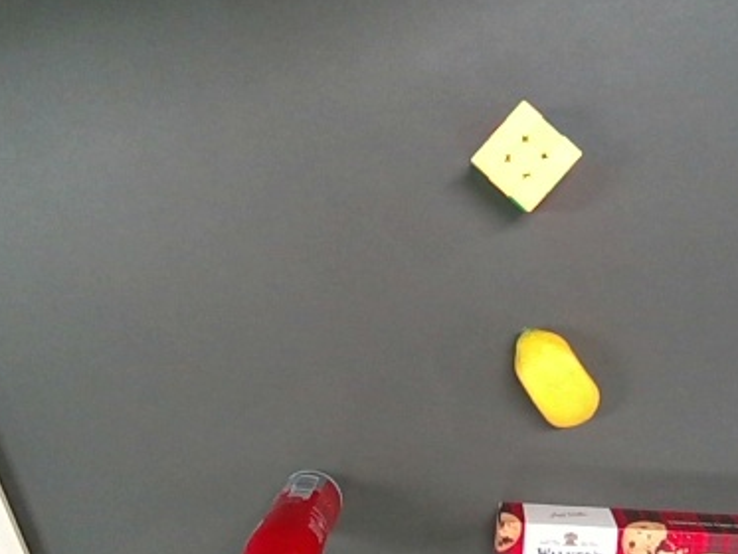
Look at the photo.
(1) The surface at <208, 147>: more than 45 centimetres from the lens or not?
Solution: yes
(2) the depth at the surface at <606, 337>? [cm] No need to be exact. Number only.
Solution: 60
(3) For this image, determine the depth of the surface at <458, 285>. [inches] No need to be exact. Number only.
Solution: 24
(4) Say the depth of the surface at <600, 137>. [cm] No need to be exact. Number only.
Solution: 58
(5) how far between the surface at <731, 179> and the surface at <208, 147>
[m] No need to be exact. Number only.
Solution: 0.41
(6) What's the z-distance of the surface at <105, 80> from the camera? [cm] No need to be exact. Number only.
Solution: 62
